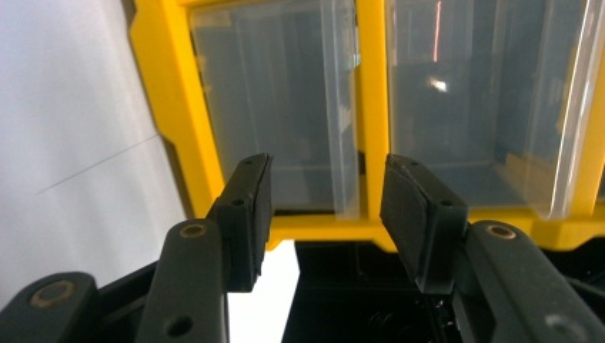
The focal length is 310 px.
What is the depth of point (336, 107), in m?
0.148
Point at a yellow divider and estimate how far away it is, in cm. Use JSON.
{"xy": [373, 107], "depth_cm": 14.8}
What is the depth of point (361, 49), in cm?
13.9
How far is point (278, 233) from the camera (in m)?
0.177
